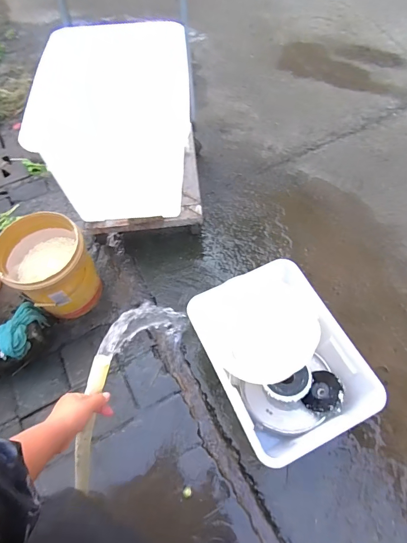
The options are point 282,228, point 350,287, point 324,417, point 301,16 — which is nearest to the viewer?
point 324,417

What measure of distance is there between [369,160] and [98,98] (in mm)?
1177

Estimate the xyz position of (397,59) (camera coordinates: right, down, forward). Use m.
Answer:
(0.980, -1.069, 1.742)

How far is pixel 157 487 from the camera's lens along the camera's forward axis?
110.6 centimetres

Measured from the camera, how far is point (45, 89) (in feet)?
3.683

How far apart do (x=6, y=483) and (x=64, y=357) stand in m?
1.024

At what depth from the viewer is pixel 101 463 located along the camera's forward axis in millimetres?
1108

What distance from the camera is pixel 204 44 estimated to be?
218.9cm

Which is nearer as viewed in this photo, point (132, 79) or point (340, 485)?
point (340, 485)

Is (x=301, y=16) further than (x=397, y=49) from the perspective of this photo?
Yes

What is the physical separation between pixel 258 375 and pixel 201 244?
2.023 ft

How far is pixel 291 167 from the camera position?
163.2cm

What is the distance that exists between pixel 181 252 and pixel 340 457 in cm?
92.4

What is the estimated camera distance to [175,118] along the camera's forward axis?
127.5 centimetres

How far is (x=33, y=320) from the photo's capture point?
1197 millimetres

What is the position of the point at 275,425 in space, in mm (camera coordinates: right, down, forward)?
(228, 489, 1093)

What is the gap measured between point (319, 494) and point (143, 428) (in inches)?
22.93

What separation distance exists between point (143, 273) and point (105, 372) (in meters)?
0.863

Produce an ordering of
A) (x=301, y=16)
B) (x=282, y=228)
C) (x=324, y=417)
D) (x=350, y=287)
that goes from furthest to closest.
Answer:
(x=301, y=16), (x=282, y=228), (x=350, y=287), (x=324, y=417)

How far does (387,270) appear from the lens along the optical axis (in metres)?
1.314

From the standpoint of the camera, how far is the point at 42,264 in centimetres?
123.5

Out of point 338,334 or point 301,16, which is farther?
point 301,16

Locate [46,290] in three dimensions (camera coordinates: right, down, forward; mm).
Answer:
(-515, 63, 1129)
